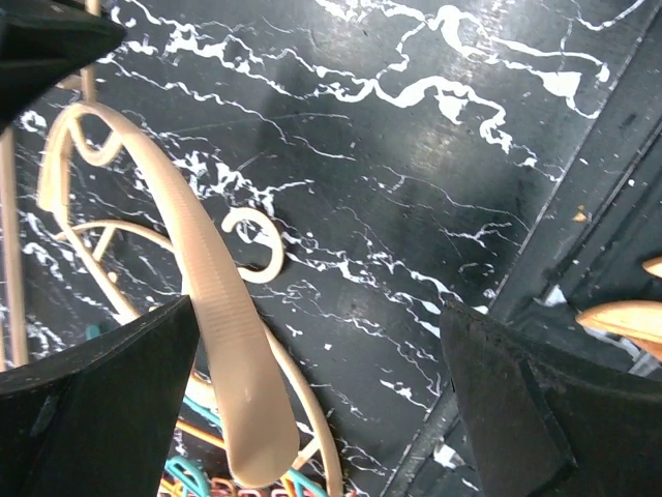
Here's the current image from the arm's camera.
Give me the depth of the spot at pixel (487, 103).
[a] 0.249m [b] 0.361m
[a] 0.249m
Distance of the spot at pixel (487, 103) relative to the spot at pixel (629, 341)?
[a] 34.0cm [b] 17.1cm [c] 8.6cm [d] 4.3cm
[b] 17.1cm
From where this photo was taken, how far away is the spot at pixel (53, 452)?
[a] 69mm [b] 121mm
[a] 69mm
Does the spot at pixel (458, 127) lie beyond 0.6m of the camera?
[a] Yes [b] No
[b] No
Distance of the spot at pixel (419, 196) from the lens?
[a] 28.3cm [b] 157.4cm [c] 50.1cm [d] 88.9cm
[a] 28.3cm
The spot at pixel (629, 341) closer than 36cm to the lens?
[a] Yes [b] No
[a] Yes
